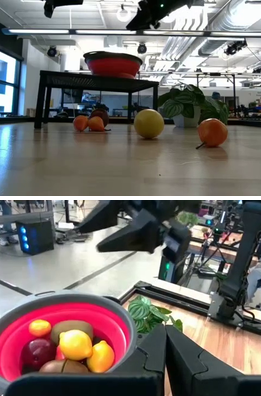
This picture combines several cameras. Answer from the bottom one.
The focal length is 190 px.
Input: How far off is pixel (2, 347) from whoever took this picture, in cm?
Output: 27.3 cm
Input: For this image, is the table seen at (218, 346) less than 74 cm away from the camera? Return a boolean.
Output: true
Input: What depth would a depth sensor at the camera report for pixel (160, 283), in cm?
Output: 89.5 cm
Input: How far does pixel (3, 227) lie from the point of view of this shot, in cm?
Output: 323.9 cm
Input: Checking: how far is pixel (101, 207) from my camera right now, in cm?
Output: 26.3 cm
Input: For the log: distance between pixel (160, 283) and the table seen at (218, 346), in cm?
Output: 40.7 cm
